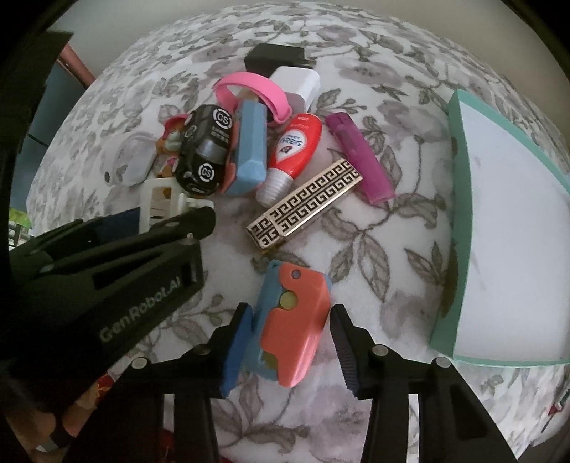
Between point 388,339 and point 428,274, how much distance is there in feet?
0.170

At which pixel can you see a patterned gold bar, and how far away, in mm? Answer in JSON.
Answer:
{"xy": [306, 203], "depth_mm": 130}

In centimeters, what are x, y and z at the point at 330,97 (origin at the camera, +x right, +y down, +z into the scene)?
(3.7, -14.0, 16.1)

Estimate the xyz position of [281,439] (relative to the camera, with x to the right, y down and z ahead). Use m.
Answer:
(-0.005, 0.139, 0.118)

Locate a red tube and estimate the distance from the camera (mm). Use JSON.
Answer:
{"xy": [292, 152], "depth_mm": 133}

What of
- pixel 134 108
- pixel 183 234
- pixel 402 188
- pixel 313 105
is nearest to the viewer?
pixel 183 234

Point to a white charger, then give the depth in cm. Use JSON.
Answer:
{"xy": [295, 83], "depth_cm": 13.8}

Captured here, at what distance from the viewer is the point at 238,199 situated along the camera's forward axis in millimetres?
152

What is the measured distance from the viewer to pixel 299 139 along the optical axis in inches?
5.28

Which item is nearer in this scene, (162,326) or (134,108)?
(162,326)

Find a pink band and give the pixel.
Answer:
(256, 89)

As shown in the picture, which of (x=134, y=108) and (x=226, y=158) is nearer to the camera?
(x=226, y=158)

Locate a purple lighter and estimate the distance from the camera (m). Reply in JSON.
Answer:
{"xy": [359, 160], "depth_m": 0.138}

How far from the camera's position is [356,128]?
0.142 m

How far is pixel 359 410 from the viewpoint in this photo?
116mm

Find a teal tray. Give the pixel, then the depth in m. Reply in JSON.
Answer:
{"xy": [459, 213], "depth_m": 0.119}

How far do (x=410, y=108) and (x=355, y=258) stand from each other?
0.157 meters

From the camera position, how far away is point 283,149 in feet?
0.442

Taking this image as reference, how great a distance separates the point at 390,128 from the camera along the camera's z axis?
149 millimetres

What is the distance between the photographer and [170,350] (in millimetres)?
138

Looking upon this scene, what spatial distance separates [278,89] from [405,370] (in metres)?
0.179

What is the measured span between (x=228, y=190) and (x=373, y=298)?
117mm

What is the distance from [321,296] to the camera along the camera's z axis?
110 mm
